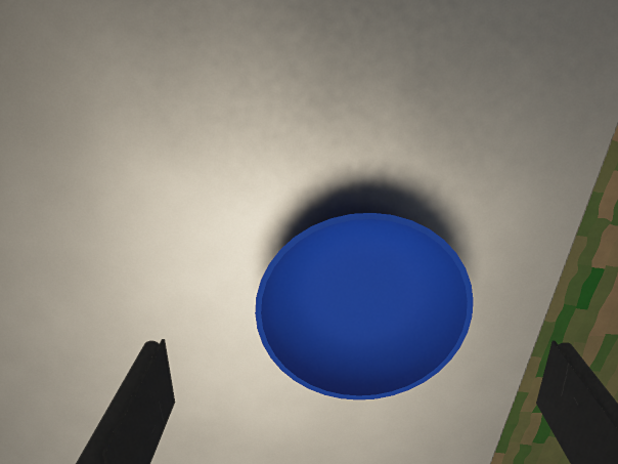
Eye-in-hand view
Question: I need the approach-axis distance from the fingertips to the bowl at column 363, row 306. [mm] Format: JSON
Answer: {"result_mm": 109}

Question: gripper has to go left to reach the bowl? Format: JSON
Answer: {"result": false}

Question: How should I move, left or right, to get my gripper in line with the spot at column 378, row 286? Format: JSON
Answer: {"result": "right"}

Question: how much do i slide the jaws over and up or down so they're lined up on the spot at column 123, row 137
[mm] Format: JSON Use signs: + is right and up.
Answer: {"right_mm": -105, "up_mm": 41}

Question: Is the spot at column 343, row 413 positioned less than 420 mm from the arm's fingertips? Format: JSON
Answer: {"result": true}

